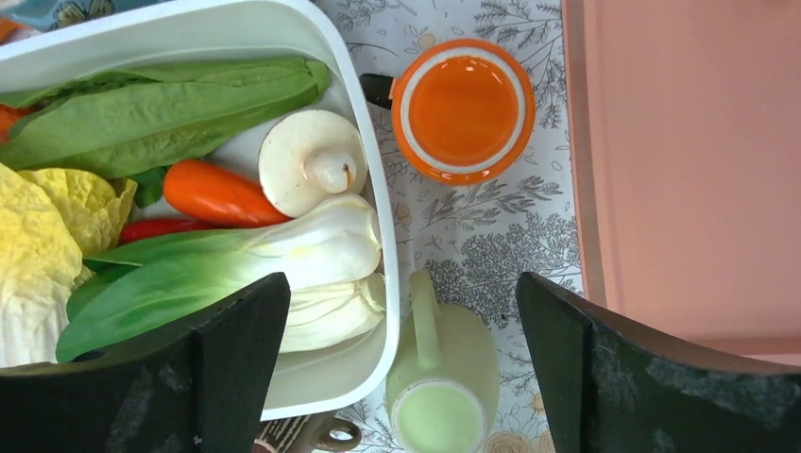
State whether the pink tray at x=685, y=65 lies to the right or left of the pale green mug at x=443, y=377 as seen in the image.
Right
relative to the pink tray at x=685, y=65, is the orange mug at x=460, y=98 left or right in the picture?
Left
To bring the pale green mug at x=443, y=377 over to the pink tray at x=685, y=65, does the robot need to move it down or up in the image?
Up
